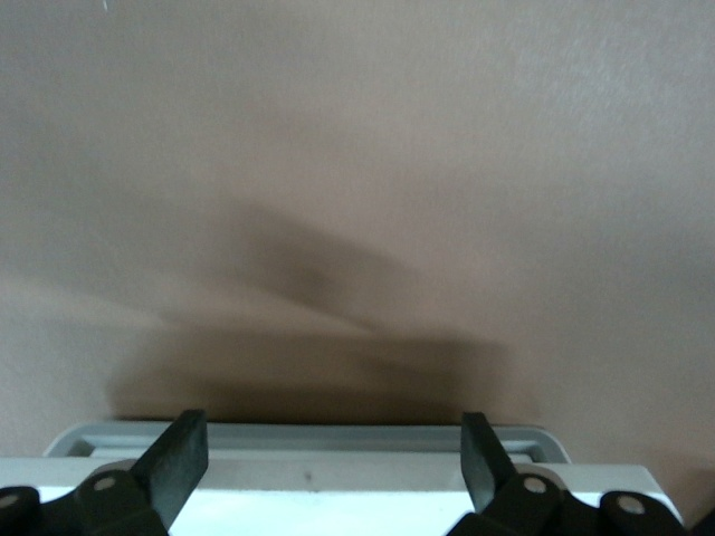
From where the picture was taken, the surface at column 413, row 228 is about 198 mm away.
The distance between the lens and the surface at column 239, row 480 is 152 mm.
From where the picture was taken, the surface at column 546, row 411 is about 252 mm away.
For the surface at column 649, row 239 versus the surface at column 534, row 514, the deeper object is the surface at column 649, row 239.
The estimated depth of the surface at column 158, row 168 from the camera is 188 mm.
